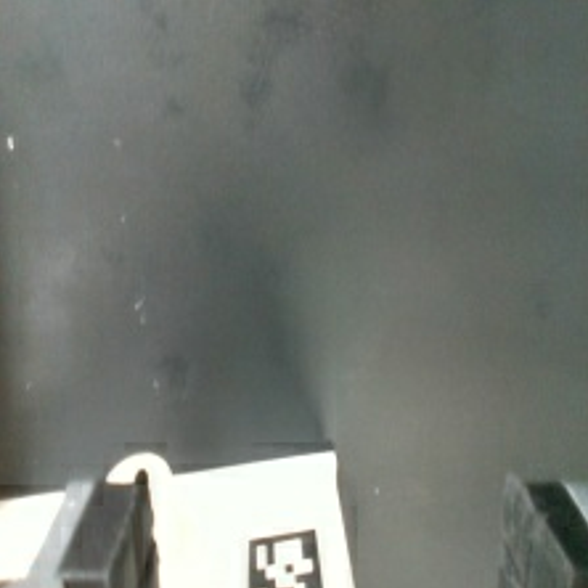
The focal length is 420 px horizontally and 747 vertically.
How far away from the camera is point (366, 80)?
4.80 inches

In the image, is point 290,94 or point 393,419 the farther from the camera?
point 393,419

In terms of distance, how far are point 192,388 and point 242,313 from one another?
0.022m

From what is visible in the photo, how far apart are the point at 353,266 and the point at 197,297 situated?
4.9cm

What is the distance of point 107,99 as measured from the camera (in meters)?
0.117

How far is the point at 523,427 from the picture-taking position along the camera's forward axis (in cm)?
14.9

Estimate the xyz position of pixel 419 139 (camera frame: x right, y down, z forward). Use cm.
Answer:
(3.8, -2.6, 12.7)

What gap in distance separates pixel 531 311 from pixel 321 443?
75 mm

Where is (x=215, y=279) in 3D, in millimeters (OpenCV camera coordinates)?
(-24, -3, 129)

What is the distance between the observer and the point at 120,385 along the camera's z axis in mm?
133

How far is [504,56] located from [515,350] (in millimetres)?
56

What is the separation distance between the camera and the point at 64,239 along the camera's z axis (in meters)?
0.123

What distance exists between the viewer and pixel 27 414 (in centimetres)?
13.2

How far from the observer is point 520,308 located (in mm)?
140

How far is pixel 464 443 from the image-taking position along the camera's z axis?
0.487ft

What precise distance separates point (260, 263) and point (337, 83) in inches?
1.50

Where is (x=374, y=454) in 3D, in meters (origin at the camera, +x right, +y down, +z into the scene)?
(0.028, 0.031, 0.146)

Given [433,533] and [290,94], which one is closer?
[290,94]

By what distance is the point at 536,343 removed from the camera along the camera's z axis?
0.470 feet

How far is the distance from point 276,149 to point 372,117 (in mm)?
29
